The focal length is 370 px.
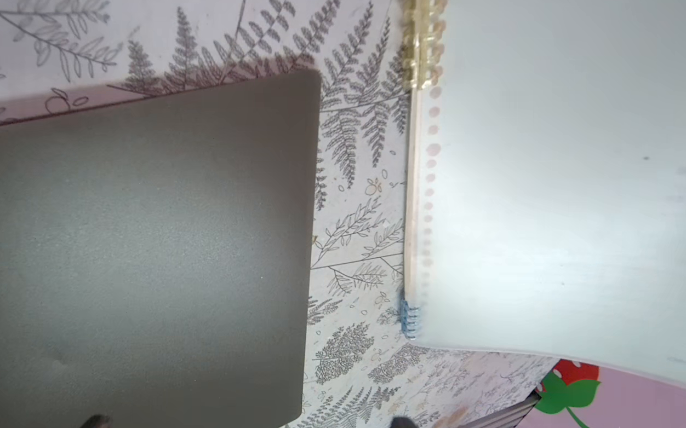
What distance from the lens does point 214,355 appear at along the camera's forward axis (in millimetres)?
200

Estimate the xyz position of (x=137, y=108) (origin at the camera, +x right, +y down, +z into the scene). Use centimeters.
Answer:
(-6.9, -3.4, 11.3)

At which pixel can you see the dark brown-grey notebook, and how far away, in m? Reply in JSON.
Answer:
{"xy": [86, 246], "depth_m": 0.123}

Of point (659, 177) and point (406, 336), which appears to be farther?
point (406, 336)

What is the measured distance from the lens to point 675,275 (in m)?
0.22

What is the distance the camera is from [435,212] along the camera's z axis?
0.24 meters

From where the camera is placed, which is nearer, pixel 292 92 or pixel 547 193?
pixel 292 92

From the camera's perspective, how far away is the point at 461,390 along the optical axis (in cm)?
50.4

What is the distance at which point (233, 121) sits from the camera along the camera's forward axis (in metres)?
0.14

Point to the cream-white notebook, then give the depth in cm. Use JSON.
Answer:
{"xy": [587, 166], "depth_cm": 20.9}

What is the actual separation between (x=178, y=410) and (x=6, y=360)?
10.6 centimetres

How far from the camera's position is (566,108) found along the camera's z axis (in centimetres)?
19.9

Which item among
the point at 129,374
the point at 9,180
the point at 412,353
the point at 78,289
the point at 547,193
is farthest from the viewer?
the point at 412,353

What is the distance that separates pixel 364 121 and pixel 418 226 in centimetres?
9.1

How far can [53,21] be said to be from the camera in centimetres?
8.9

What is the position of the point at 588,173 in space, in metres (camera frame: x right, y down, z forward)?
(0.114, -0.018, 0.211)

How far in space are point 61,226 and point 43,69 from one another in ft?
0.17

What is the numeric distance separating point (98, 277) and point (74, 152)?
0.05 meters

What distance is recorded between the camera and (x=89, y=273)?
0.13 m
